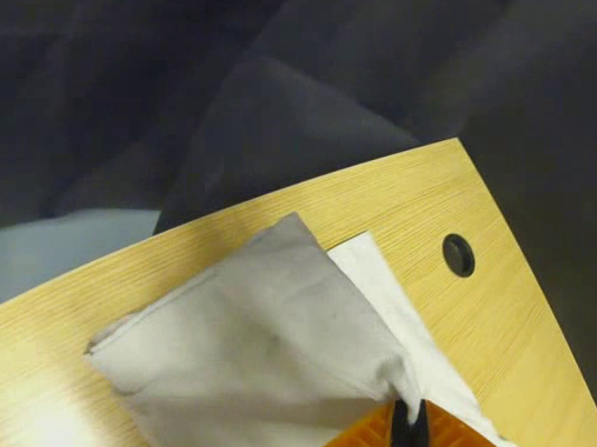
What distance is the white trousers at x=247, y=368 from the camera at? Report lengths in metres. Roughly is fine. 0.22 metres
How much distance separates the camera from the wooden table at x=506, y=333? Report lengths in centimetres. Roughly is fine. 41 centimetres
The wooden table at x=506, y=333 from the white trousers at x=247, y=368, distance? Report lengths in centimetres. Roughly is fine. 37 centimetres
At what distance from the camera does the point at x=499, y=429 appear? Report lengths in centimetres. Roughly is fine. 34 centimetres
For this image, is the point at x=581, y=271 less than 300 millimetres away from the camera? no
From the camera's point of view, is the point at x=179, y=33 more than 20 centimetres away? yes
